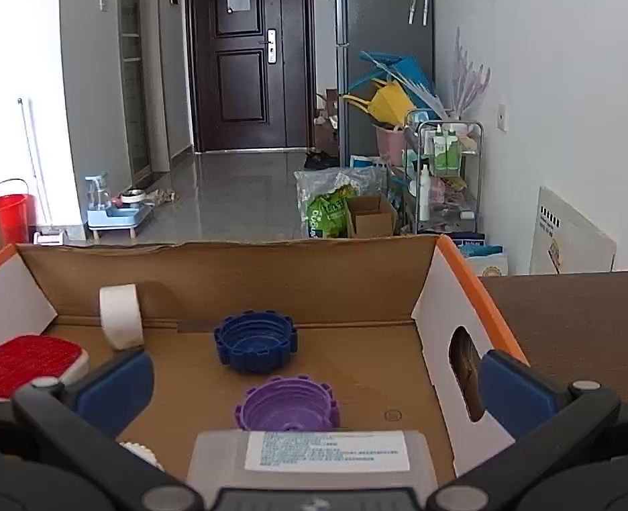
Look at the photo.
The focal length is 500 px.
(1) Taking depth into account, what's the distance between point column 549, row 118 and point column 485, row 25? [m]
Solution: Measured point to point, point column 549, row 118 and point column 485, row 25 are 0.70 meters apart.
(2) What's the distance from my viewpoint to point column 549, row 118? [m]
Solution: The camera sees point column 549, row 118 at a depth of 1.20 meters.
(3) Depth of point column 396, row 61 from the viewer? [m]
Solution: In this image, the depth of point column 396, row 61 is roughly 2.43 meters.
